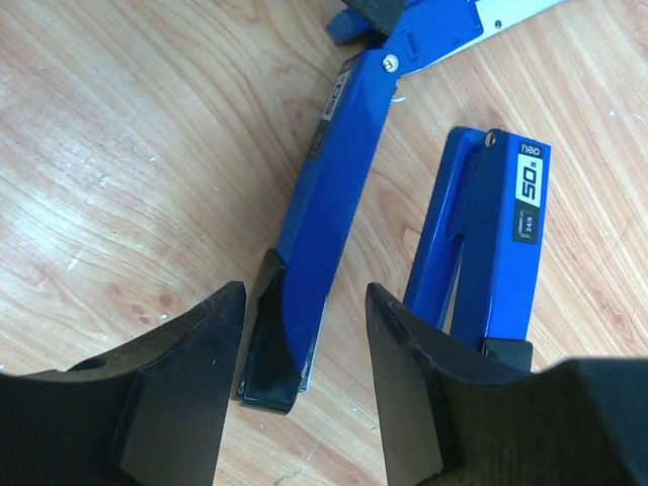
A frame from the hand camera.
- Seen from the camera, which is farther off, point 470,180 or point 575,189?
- point 575,189
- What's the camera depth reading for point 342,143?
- 141 mm
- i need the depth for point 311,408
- 192 mm
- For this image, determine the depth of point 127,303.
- 156 mm
